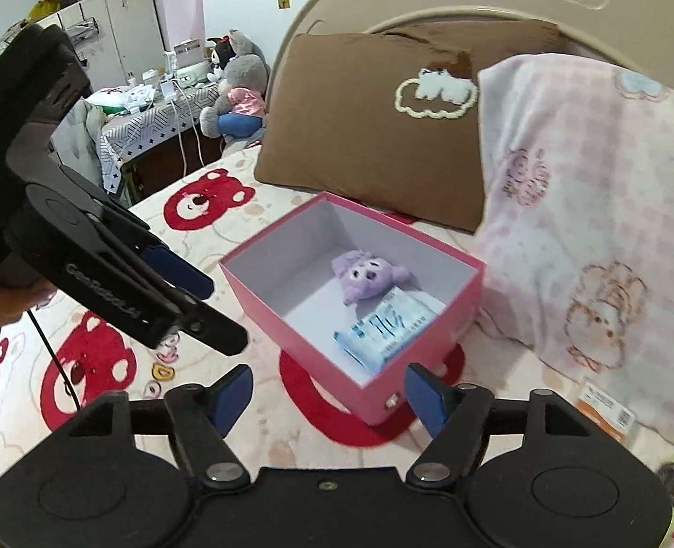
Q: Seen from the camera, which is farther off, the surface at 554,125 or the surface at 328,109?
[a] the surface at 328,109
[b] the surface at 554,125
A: [a]
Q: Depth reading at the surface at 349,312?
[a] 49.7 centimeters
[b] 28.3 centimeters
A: [a]
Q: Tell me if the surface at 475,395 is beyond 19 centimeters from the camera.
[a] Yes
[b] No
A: [b]
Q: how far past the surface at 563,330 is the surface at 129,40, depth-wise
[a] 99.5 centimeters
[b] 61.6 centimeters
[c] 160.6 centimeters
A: [c]
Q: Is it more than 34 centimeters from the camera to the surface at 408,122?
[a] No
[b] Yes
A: [b]
